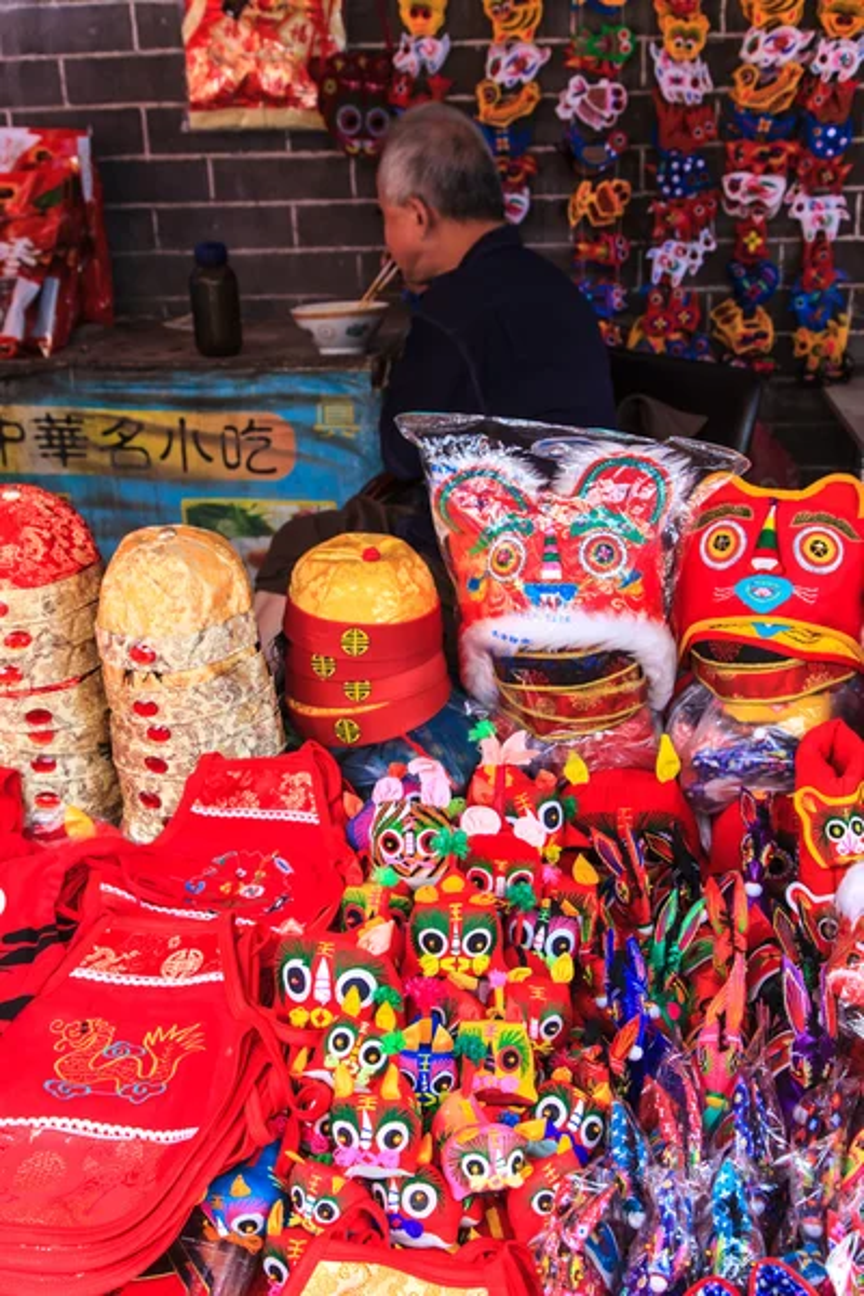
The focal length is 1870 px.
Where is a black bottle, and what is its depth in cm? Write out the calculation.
Pixel: (214, 303)
Edges: (210, 243), (221, 355)
Size in pixels = sqrt((221 - 210)^2 + (355 - 243)^2) = 113 px
Actual size: about 21.8 cm
Depth = focal length * actual size / size in pixels = 1870 * 21.8 / 113 = 360.8 cm
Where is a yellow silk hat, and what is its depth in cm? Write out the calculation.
Pixel: (363, 640)
Edges: (361, 741), (363, 532)
Size in pixels = sqrt((363 - 361)^2 + (741 - 532)^2) = 209 px
Actual size: about 24.5 cm
Depth = focal length * actual size / size in pixels = 1870 * 24.5 / 209 = 219.2 cm
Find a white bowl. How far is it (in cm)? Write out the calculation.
Pixel: (342, 325)
Edges: (297, 322), (379, 325)
Size in pixels = sqrt((379 - 297)^2 + (325 - 322)^2) = 82 px
Actual size: about 15.5 cm
Depth = focal length * actual size / size in pixels = 1870 * 15.5 / 82 = 353.5 cm
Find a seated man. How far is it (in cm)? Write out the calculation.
Pixel: (459, 329)
Edges: (268, 640), (480, 135)
Size in pixels = sqrt((480 - 268)^2 + (640 - 135)^2) = 548 px
Actual size: about 87.2 cm
Depth = focal length * actual size / size in pixels = 1870 * 87.2 / 548 = 297.6 cm
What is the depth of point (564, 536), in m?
2.207
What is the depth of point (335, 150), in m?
3.988
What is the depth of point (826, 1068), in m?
1.814
